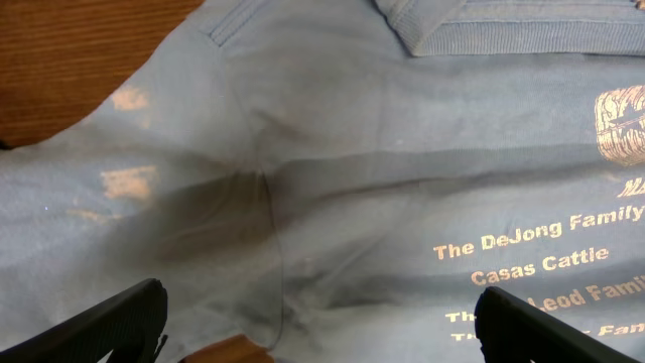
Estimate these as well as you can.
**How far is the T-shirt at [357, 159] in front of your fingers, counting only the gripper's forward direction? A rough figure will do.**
10 cm

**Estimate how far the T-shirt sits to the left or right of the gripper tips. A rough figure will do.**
right: 2 cm

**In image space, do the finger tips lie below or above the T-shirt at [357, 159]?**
below

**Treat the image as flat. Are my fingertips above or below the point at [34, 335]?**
above

